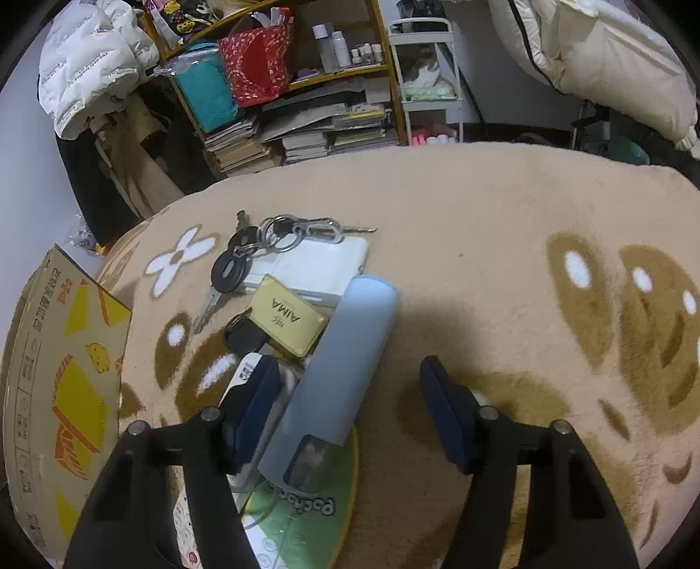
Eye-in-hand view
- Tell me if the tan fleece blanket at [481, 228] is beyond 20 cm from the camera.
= No
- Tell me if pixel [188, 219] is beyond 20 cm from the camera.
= Yes
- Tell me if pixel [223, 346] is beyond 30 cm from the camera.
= No
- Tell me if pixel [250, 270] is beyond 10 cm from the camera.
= Yes
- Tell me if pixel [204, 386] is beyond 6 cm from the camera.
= Yes
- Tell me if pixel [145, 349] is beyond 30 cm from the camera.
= No
